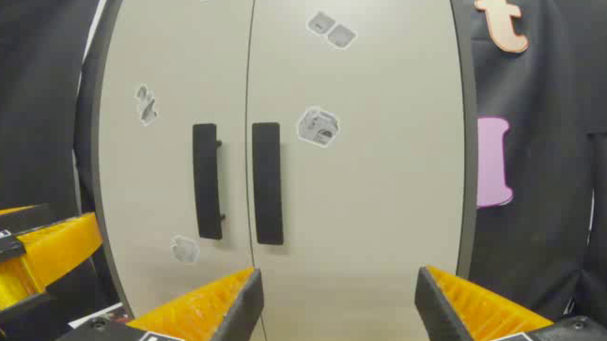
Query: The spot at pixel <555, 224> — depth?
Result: It's about 0.711m away.
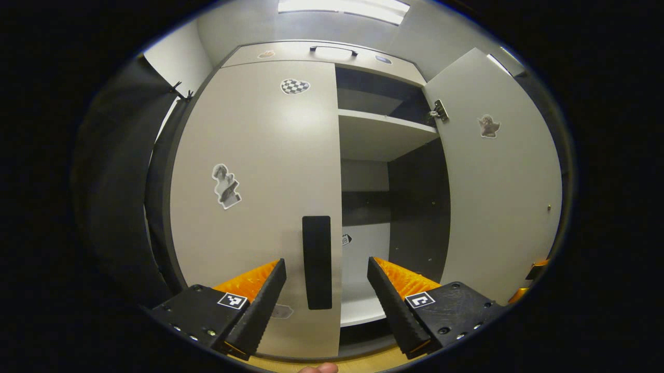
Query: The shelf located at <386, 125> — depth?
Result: It's about 0.253m away.
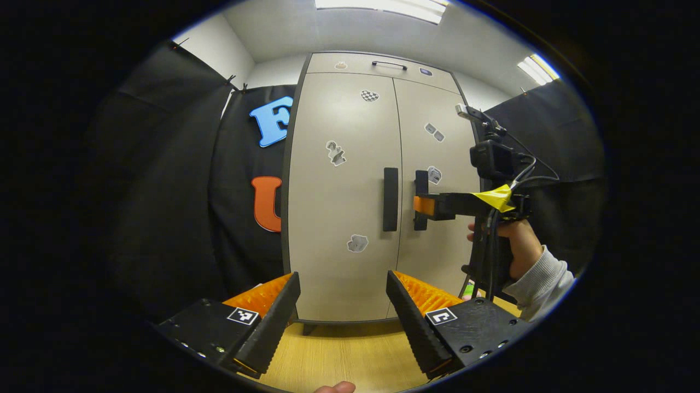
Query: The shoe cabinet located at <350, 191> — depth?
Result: It's about 0.351m away.
